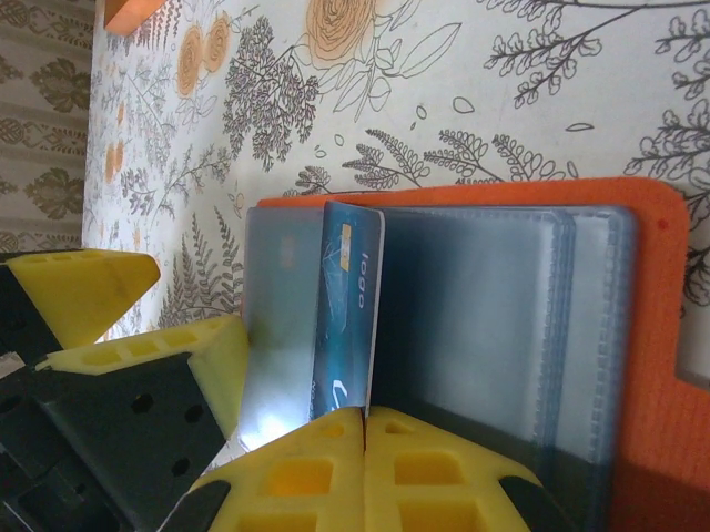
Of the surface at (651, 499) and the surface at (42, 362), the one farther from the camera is the surface at (42, 362).
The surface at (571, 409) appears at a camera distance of 7 cm.
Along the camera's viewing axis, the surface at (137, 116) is 34 cm out.
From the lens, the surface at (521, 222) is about 8 cm away.
